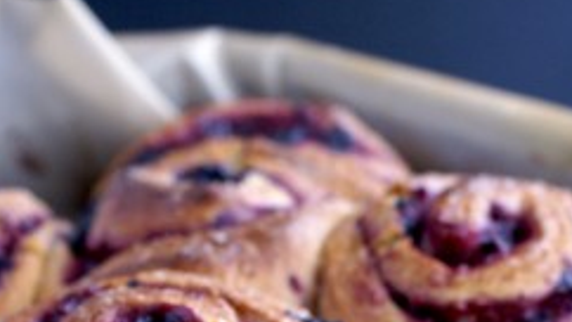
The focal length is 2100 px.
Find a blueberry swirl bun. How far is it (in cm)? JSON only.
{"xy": [237, 171], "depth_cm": 49.8}
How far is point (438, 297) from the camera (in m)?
0.435
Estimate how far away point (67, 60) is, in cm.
57.5
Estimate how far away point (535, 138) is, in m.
0.533
